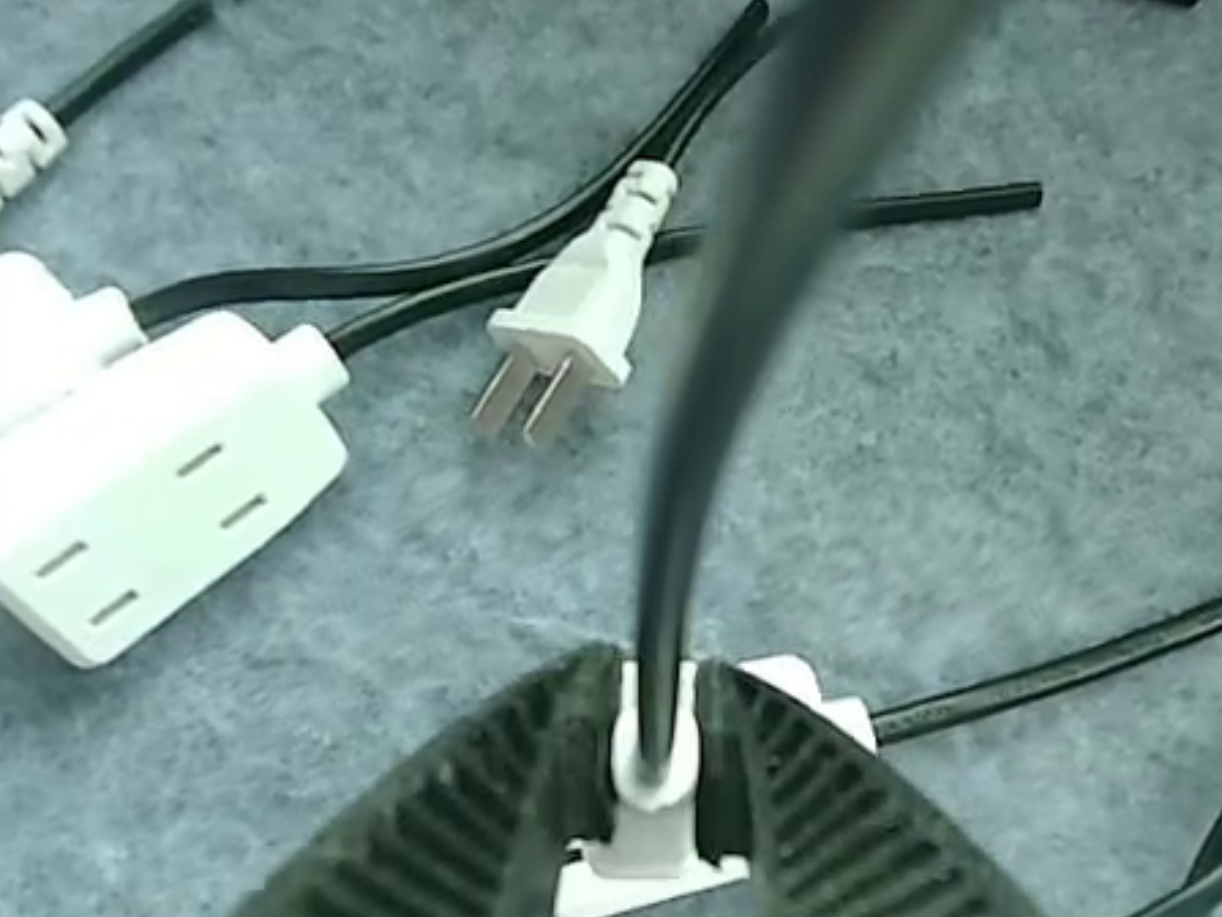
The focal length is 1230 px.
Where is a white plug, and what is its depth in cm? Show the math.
Position in the image: (115, 506)
Opposite edges: (93, 378), (223, 573)
Apparent size = sqrt((223 - 93)^2 + (573 - 378)^2) = 234 px
Physical size: about 3.3 cm
Depth = focal length * physical size / apparent size = 1230 * 3.3 / 234 = 17.3 cm
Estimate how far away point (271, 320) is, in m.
0.20
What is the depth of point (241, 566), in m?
0.19
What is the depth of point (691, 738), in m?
0.12
